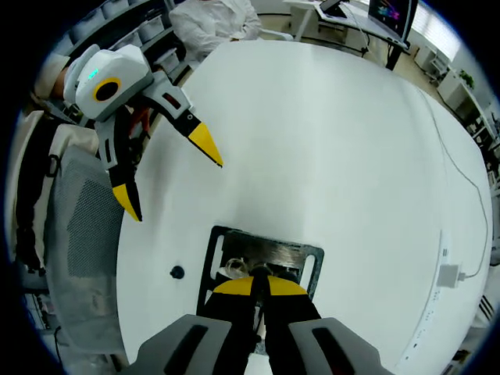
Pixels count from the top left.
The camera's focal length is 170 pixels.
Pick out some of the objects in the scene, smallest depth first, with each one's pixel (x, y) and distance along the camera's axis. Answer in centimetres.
small black round object: [177, 272]; 18.1 cm
white desk: [333, 151]; 20.6 cm

